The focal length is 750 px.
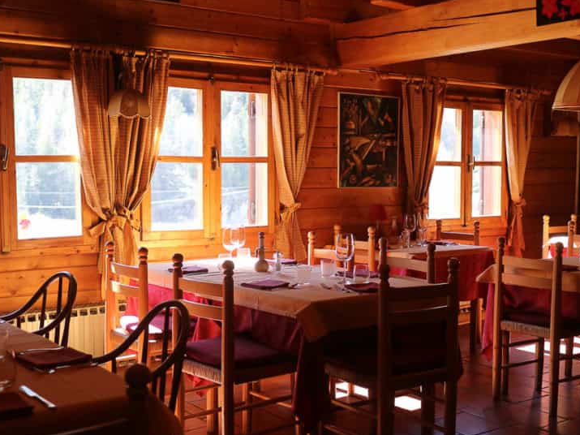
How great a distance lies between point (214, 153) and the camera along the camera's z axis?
5.81 metres

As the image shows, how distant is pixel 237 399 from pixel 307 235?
213 centimetres

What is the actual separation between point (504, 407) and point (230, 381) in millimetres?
1862

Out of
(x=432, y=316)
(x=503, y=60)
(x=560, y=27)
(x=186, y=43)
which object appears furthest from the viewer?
(x=503, y=60)

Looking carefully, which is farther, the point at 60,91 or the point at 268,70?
the point at 268,70

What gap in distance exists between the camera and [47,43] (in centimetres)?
493

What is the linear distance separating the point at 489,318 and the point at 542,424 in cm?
72

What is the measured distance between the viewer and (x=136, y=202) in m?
5.33

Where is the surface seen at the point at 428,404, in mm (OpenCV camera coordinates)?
(699, 942, 3736)

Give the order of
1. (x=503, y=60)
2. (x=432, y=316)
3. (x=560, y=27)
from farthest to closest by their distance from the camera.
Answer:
(x=503, y=60)
(x=560, y=27)
(x=432, y=316)

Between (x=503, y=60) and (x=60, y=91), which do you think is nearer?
(x=60, y=91)

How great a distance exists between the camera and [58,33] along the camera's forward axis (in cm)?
502

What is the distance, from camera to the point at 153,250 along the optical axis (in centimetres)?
555

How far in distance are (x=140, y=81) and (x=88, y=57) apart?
15.5 inches

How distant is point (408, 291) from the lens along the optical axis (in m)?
3.21

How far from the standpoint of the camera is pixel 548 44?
7388mm

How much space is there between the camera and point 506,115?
765cm

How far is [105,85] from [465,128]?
3.80 meters

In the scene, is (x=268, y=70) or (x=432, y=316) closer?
(x=432, y=316)

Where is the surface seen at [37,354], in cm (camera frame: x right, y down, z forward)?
(-79, 43, 235)

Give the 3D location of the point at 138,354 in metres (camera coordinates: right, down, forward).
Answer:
(-0.74, 0.66, 3.63)

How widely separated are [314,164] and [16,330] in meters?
3.87

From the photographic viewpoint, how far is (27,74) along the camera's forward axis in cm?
495
